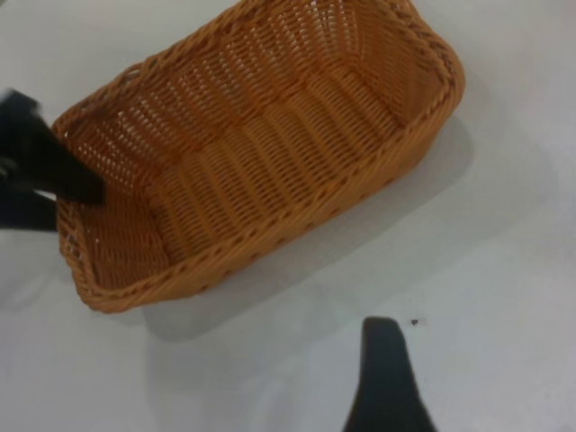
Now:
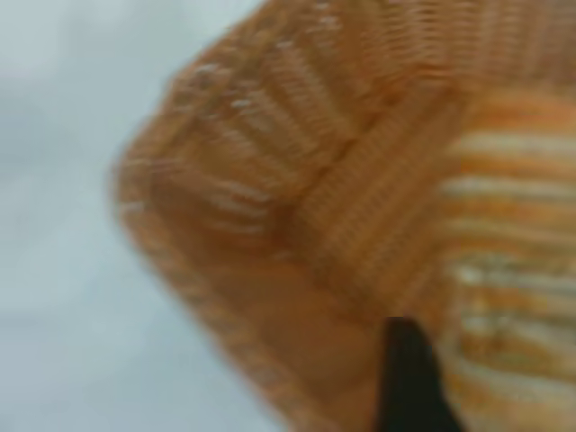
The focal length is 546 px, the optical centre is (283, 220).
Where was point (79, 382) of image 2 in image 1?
[97, 390]
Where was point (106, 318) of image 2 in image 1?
[112, 340]
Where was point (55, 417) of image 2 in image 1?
[81, 420]
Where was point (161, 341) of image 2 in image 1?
[154, 344]
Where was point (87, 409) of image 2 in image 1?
[105, 407]
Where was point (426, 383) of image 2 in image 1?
on the gripper
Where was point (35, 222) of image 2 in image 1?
[50, 290]
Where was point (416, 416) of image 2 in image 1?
on the gripper
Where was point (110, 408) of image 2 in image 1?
[122, 401]
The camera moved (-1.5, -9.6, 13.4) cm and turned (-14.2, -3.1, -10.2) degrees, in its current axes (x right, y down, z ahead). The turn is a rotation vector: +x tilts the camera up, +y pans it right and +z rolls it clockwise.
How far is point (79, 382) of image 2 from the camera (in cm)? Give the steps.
Match in image 1: (97, 390)
Lens distortion: small
With the camera's turn undone = (97, 390) rotated by (14.2, 3.1, 10.2) degrees = (122, 218)
Parallax in y = 218 - 382 = -164 px
Pixels from centre = 218 - 220 = -2 px
Depth = (focal length * move down - pixels from centre * move ahead) / parallax = (546 * (-9.6) - (-2) * 13.4) / (-164) = (-5241.6 - (-26.8)) / (-164) = -5214.8 / (-164) = 31.8 cm
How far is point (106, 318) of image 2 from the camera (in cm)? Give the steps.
Match in image 1: (112, 340)
Lens distortion: small
With the camera's turn undone = (112, 340) rotated by (14.2, 3.1, 10.2) degrees = (140, 174)
Parallax in y = 174 - 318 = -144 px
Pixels from centre = 174 - 220 = -46 px
Depth = (focal length * move down - pixels from centre * move ahead) / parallax = (546 * (-9.6) - (-46) * 13.4) / (-144) = (-5241.6 - (-616.4)) / (-144) = -4625.2 / (-144) = 32.1 cm
